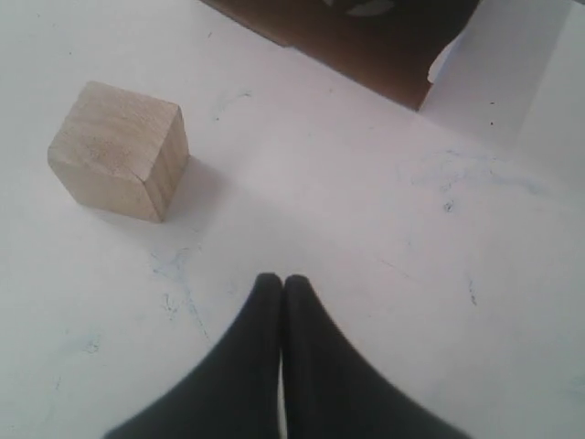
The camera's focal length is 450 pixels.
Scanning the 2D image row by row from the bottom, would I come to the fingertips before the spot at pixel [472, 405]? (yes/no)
no
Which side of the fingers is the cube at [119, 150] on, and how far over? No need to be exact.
4 inches to the left
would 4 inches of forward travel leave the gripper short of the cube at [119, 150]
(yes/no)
yes
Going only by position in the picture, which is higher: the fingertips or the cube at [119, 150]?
the cube at [119, 150]
